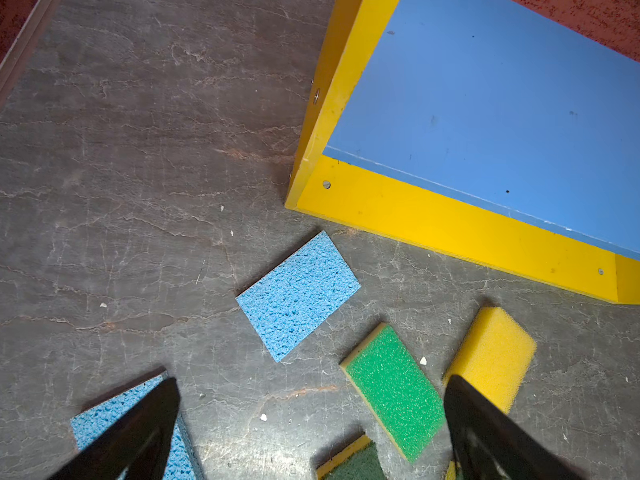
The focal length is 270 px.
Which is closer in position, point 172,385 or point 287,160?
point 172,385

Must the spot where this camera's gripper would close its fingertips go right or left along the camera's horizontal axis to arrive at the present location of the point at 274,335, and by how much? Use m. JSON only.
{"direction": "left", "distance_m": 0.045}

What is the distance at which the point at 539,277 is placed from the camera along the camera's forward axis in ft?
1.245

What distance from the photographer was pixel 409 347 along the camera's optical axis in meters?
0.328

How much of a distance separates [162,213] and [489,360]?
0.399 meters

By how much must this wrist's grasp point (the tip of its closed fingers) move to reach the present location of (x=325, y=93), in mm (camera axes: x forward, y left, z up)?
(49, -6, 123)

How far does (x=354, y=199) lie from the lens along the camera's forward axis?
33.2 centimetres

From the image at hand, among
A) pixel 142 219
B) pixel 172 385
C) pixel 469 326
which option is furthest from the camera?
pixel 469 326

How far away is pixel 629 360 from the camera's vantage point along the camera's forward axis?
0.407 m

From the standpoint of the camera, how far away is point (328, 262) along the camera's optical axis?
1.011 ft

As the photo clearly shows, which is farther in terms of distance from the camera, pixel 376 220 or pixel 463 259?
pixel 463 259

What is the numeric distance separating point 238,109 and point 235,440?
0.340 metres

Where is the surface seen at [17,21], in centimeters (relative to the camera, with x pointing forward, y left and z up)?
(31.7, 37.3, 25.3)

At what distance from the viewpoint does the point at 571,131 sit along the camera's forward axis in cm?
24.9

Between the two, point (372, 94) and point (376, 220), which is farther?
point (376, 220)

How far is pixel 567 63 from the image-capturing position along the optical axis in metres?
0.264

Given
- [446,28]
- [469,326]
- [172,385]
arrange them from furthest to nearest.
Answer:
[469,326], [446,28], [172,385]

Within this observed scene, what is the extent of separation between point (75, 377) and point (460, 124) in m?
0.394

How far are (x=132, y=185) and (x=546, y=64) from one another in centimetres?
42.3

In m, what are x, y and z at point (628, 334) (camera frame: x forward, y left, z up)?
(0.416, -0.456, -0.131)

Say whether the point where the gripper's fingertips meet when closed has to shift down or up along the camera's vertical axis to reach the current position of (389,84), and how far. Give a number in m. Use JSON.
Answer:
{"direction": "up", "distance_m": 0.162}

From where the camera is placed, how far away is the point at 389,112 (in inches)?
8.04

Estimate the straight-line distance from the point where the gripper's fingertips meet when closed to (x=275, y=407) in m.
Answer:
0.220

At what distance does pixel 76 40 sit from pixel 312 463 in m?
0.502

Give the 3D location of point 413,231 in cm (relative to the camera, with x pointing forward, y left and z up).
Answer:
(34.5, -11.7, 1.0)

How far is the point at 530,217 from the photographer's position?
22.2 cm

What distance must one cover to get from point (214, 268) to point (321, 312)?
0.410ft
